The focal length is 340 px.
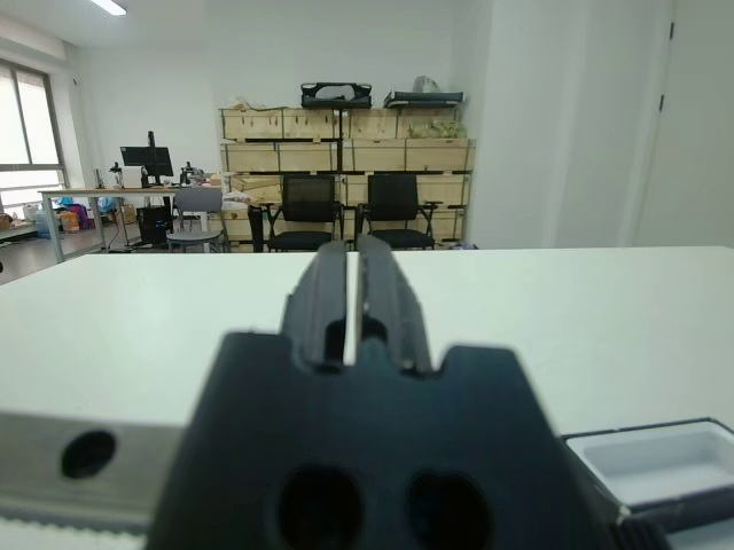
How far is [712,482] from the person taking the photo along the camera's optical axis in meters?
0.18

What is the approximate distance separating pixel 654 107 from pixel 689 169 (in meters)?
0.53

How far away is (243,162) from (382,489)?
3.19 metres

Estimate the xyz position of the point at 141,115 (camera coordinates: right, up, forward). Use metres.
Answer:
(-2.616, 2.039, 4.217)

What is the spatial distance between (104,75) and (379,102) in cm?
367.7

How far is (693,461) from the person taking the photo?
0.632 ft

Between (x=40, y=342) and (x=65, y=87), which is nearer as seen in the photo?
(x=40, y=342)

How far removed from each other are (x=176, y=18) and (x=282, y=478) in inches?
190.53

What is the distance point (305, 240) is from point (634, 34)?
2.56m

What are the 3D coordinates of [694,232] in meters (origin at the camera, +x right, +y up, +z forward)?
(1.987, 0.262, 1.898)

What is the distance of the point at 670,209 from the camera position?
2.09m

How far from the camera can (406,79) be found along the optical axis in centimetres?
291.5

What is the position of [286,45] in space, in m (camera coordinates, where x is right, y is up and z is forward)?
(-0.533, 1.936, 2.806)

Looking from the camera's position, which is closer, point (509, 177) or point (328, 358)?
point (328, 358)

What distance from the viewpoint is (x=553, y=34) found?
220.9cm

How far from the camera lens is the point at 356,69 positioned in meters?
2.86

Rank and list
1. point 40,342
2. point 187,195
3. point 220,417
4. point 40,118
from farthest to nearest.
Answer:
point 40,118, point 187,195, point 40,342, point 220,417

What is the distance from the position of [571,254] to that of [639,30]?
252.6 cm

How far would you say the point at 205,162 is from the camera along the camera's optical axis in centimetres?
430.4

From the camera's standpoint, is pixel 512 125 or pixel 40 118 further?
pixel 40 118

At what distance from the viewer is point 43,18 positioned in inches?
136.14

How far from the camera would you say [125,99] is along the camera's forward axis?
4195mm

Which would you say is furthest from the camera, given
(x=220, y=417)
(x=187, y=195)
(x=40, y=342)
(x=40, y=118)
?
(x=40, y=118)
